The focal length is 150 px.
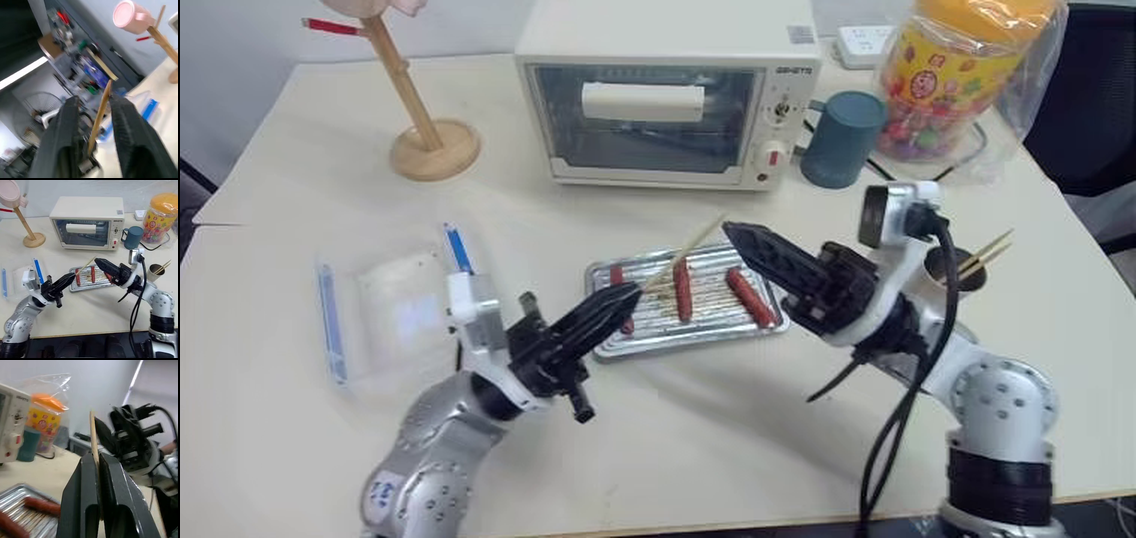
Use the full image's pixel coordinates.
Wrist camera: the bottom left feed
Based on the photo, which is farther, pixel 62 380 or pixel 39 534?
pixel 62 380

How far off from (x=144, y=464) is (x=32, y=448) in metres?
0.351

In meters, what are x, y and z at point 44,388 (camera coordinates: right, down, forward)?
(-0.167, -0.230, 0.573)

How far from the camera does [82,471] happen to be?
7.1 centimetres

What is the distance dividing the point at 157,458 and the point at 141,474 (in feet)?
0.128

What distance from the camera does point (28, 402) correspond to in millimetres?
346

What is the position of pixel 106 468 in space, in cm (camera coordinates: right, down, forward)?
(0.8, 1.0, 7.5)

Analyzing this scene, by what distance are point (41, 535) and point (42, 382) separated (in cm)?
52.8

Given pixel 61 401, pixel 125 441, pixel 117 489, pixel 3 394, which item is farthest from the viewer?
pixel 61 401

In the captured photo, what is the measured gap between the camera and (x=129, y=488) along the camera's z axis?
0.213ft

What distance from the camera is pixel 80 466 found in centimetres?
7.6

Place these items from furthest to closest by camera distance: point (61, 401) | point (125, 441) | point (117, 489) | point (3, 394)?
point (61, 401) > point (3, 394) > point (125, 441) > point (117, 489)

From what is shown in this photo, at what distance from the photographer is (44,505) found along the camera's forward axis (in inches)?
10.83

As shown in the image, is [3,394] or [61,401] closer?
[3,394]

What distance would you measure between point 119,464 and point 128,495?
0.063 ft

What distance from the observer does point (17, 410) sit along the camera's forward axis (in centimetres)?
33.7

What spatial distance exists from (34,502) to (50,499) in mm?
43

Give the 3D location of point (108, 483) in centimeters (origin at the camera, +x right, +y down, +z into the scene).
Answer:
(0.8, 1.5, 6.8)

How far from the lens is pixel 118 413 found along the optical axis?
0.713 ft

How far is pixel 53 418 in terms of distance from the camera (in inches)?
22.36

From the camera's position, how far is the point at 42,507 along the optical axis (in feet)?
0.894

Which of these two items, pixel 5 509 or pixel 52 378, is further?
pixel 52 378

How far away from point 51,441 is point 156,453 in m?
0.443
